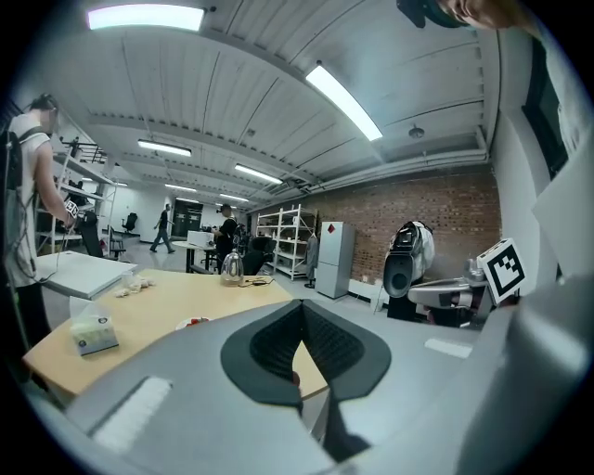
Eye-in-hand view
From the viewpoint of this photo, the spot at column 394, row 273 is one hundred twenty-seven centimetres away.
From the viewpoint of this photo, the spot at column 284, row 142 is two hundred thirty-five centimetres away.
From the viewpoint of this photo, the spot at column 398, row 202 is two hundred twenty-six centimetres away.
From the viewpoint of this photo, the spot at column 329, row 270 is two hundred sixty-two centimetres away.
From the viewpoint of this photo, the spot at column 423, row 198 is one hundred ninety-one centimetres away.
From the viewpoint of this photo, the spot at column 174, row 190 is four hundred ten centimetres away.
From where the picture was taken, the spot at column 299, row 282 is about three hundred thirty-nine centimetres away.
